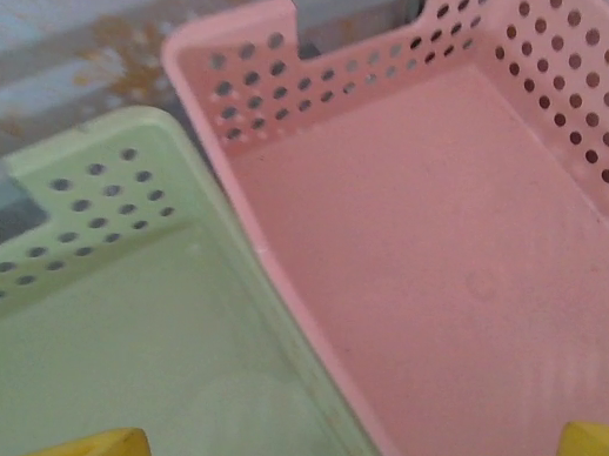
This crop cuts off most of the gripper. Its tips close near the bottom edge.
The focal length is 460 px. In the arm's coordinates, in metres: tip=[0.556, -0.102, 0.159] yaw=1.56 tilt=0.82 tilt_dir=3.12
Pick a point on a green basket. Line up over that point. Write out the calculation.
Green basket: at (131, 312)
Spot straight below the gripper: (348, 446)
Gap right in the picture ≈ -0.112 m
Gap up in the picture ≈ 0.066 m
Picture right, in the arm's axes = (cos(yaw), sin(yaw)) = (cos(1.56), sin(1.56)) = (0.011, 1.000)
Picture up, in the arm's axes = (-sin(yaw), cos(yaw)) = (-1.000, 0.011)
Move = gap right · picture right + gap up · picture up = -0.112 · (0.011, 1.000) + 0.066 · (-1.000, 0.011) = (-0.067, -0.111) m
Goal = tip + move = (0.556, -0.102) + (-0.067, -0.111) = (0.489, -0.213) m
Length of the move = √((-0.067)² + (-0.111)²) = 0.130 m
Lined up already (within 0.02 m)? 0.130 ≥ 0.02, so no
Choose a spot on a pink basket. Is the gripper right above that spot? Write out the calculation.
Pink basket: at (487, 300)
Spot straight below the gripper: (348, 446)
Gap right in the picture ≈ 0.076 m
Gap up in the picture ≈ 0.075 m
Picture right, in the arm's axes = (cos(yaw), sin(yaw)) = (cos(1.56), sin(1.56)) = (0.011, 1.000)
Picture up, in the arm's axes = (-sin(yaw), cos(yaw)) = (-1.000, 0.011)
Move = gap right · picture right + gap up · picture up = 0.076 · (0.011, 1.000) + 0.075 · (-1.000, 0.011) = (-0.074, 0.077) m
Goal = tip + move = (0.556, -0.102) + (-0.074, 0.077) = (0.482, -0.025) m
Length of the move = √((-0.074)² + 0.077²) = 0.107 m
Lined up (within 0.02 m)? 0.107 ≥ 0.02, so no
